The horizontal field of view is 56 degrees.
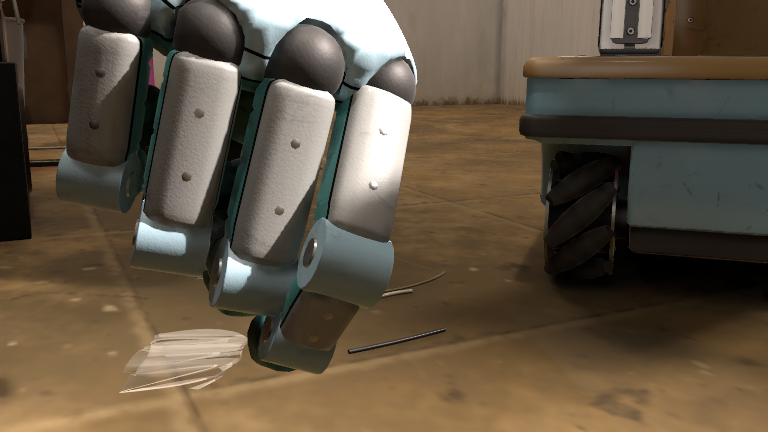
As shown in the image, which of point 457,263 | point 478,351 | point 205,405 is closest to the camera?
point 205,405

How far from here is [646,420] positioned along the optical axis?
0.337m

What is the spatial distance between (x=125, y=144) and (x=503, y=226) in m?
0.620

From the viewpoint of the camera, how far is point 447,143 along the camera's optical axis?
1.565 meters

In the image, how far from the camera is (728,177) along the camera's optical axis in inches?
18.50

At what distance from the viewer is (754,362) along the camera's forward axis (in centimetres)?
40.4

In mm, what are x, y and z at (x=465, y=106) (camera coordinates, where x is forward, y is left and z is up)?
(3060, -346, 465)

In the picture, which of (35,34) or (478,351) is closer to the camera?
(478,351)

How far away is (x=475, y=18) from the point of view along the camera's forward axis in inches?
123.29

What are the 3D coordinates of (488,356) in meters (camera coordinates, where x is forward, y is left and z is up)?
(0.411, -0.060, -0.080)

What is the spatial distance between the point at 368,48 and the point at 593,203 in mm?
383

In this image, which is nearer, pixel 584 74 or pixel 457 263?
pixel 584 74

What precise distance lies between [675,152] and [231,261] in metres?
0.398

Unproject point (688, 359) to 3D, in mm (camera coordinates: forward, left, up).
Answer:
(408, -172, -81)

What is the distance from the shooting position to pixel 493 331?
1.477ft

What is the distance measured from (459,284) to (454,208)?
0.303m

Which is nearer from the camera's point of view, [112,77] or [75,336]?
[112,77]

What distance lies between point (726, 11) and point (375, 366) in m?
0.549

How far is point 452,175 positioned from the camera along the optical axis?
1.101 meters

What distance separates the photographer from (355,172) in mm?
153

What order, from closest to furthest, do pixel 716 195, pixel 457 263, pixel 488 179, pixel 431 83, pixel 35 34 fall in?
pixel 716 195, pixel 457 263, pixel 488 179, pixel 35 34, pixel 431 83

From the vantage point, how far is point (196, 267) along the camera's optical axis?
0.159 metres

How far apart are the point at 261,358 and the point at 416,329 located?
0.296m
